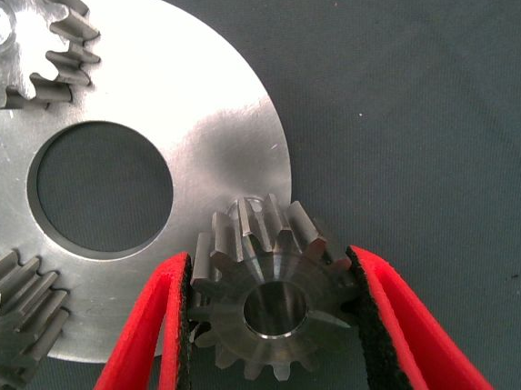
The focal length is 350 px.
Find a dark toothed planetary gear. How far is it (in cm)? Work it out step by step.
Pixel: (271, 285)
Opposite edges: (193, 275), (346, 302)
Span in pixels = sqrt((346 - 193)^2 + (302 - 275)^2) = 155 px
True span: about 3.8 cm
Distance from the camera = focal length * true span / span in pixels = 350 * 3.8 / 155 = 8.6 cm
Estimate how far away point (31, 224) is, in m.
0.127
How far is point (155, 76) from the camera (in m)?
0.122
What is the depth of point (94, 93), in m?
0.121
